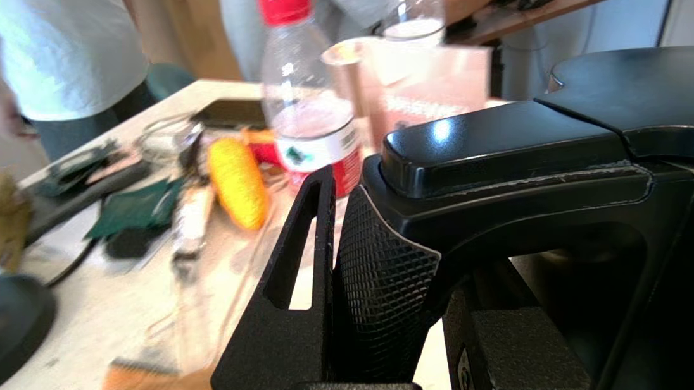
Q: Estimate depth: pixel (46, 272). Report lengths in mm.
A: approximately 404 mm
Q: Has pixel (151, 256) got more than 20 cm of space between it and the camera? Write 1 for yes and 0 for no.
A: 1
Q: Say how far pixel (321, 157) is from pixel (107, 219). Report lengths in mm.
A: approximately 281 mm
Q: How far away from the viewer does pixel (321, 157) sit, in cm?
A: approximately 29.8 cm
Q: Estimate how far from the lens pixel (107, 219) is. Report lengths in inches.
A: approximately 17.2 in
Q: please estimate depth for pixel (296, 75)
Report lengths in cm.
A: approximately 27.3 cm
